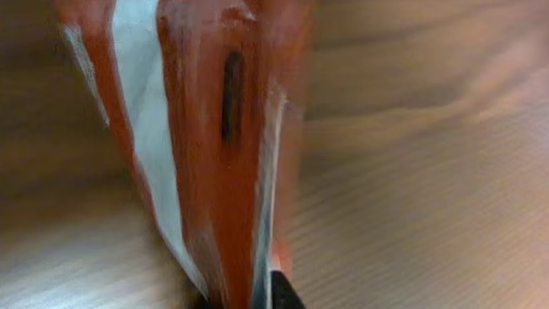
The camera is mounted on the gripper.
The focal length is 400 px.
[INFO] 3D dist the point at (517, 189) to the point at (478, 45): 10 centimeters.
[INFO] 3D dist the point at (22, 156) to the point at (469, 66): 22 centimeters.
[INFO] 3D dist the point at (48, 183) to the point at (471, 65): 22 centimeters.
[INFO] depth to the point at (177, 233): 13 centimeters.
